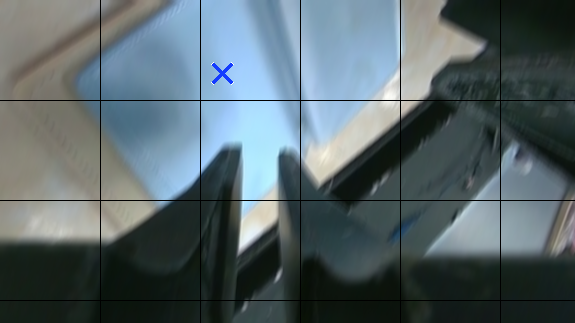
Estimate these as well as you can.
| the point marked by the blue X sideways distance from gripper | left 1 cm |
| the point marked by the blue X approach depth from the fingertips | 3 cm |
